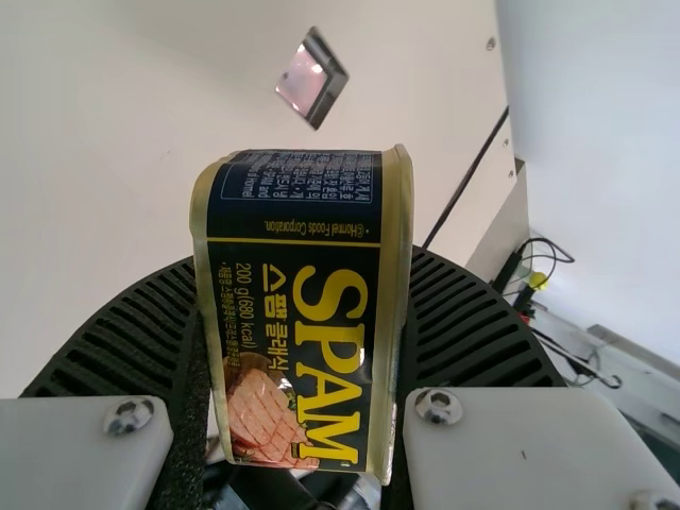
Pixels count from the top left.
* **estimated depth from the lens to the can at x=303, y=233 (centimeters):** 8.9
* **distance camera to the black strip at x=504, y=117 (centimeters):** 62.2
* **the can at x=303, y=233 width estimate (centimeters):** 4.8
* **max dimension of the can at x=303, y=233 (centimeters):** 8.6
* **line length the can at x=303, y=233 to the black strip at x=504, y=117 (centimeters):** 62.2
